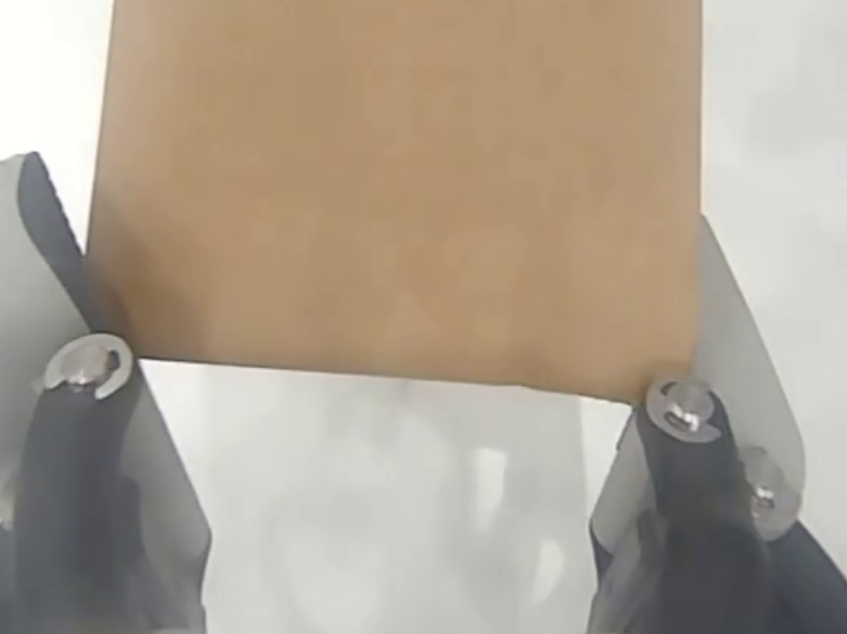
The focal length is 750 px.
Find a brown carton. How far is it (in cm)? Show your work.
Location: (403, 99)
Endpoints: (105, 88), (698, 93)
Apparent size = √((698 − 105)² + (93 − 88)²) = 593 px
Physical size ≈ 8.7 cm
Depth = focal length × physical size / apparent size = 750 × 8.7 / 593 = 11.0 cm
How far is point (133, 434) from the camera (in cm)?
8.6
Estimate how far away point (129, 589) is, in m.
0.068
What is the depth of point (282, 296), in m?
0.105
